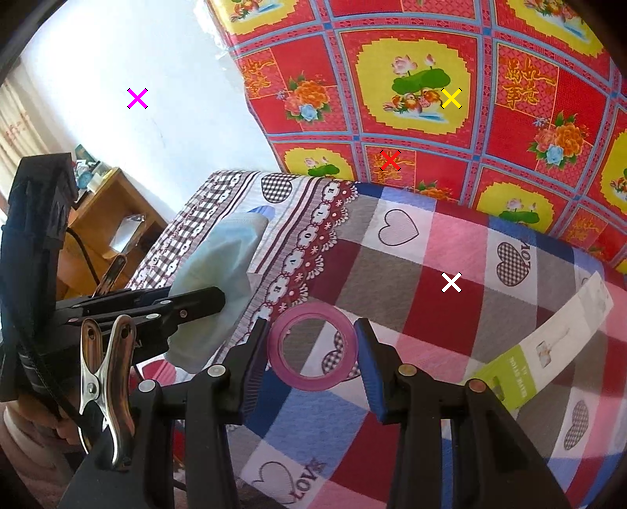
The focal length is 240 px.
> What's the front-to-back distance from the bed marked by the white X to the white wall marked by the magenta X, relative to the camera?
12.1 centimetres
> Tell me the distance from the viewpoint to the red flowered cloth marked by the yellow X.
16.6 centimetres
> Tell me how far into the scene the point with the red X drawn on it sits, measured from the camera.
27.9 centimetres
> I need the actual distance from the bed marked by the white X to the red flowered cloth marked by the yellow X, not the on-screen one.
19.1 centimetres
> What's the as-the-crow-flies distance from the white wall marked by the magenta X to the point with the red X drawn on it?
57.2 centimetres
